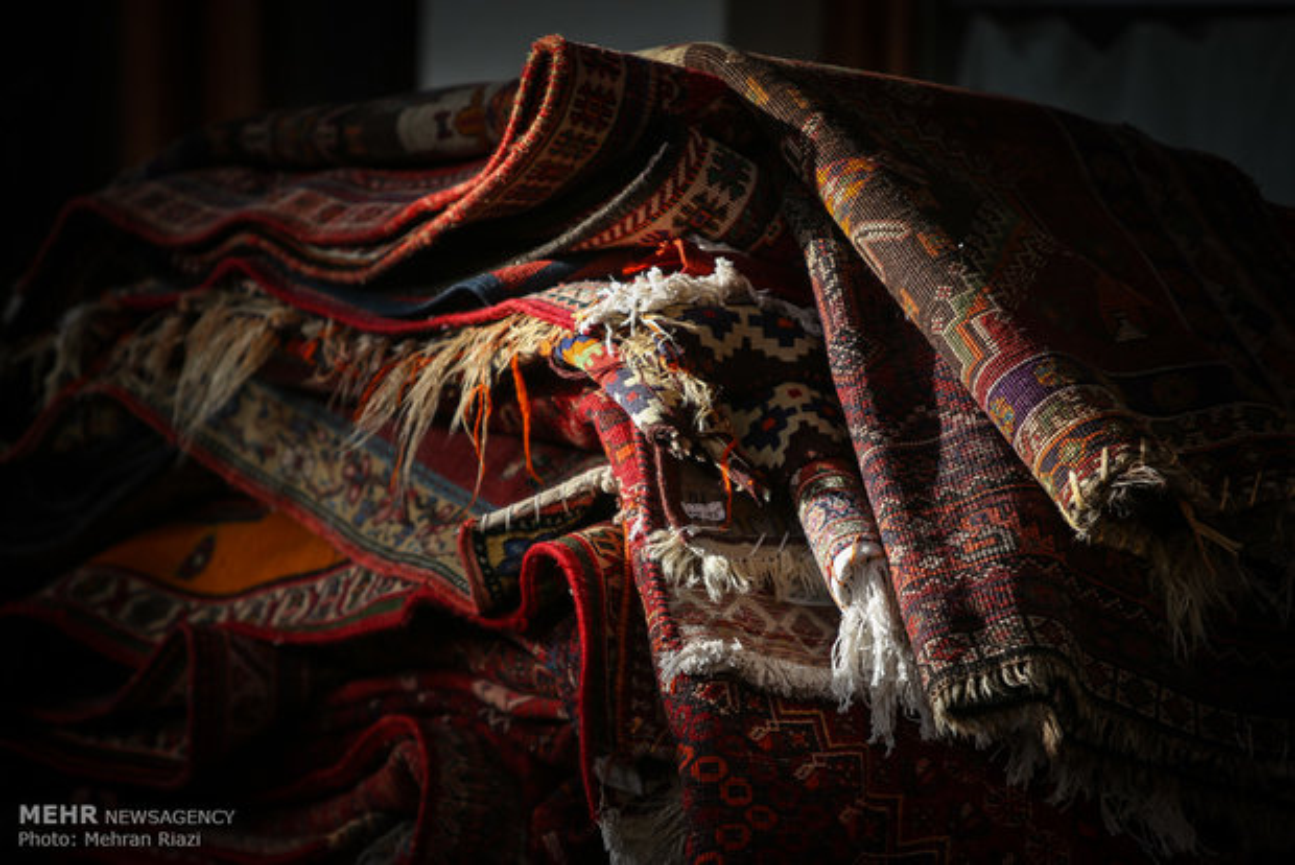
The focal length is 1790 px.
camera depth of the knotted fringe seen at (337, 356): 2.2 m
